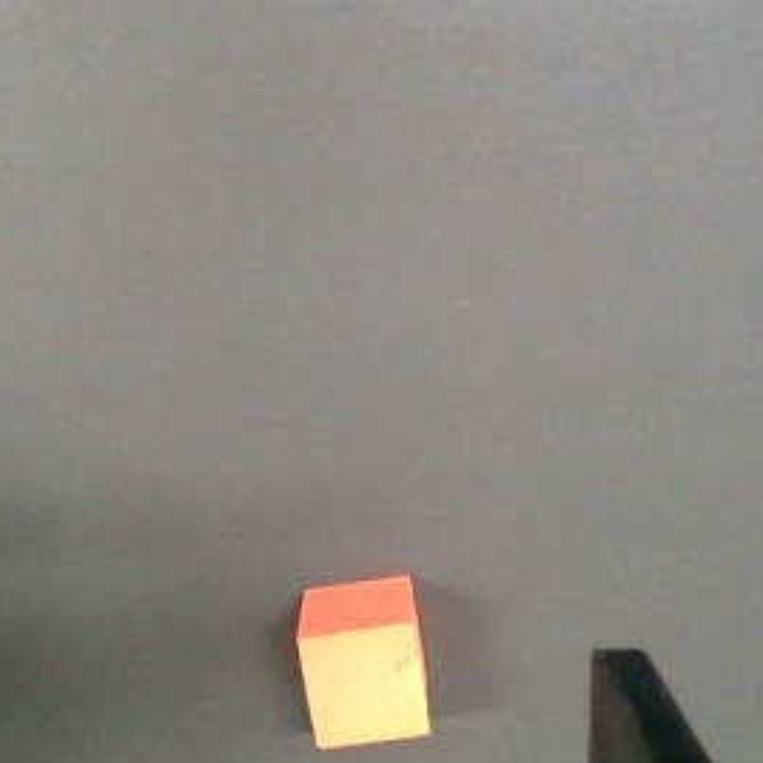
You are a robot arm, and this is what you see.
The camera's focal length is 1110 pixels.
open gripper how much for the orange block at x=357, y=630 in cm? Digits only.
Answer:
6.1
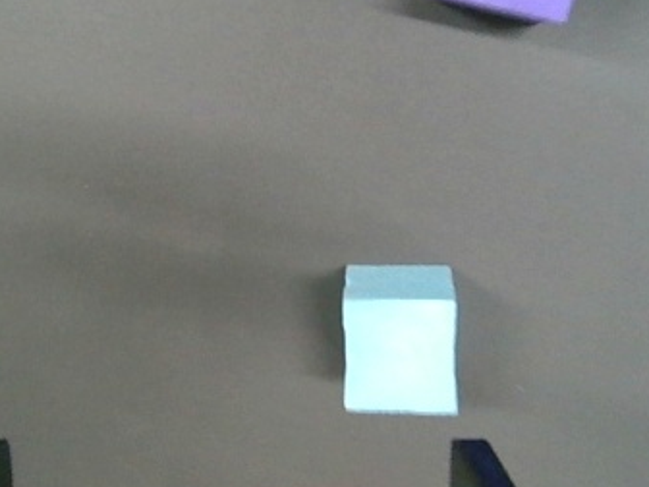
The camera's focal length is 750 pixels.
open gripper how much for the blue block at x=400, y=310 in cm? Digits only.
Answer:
5.5
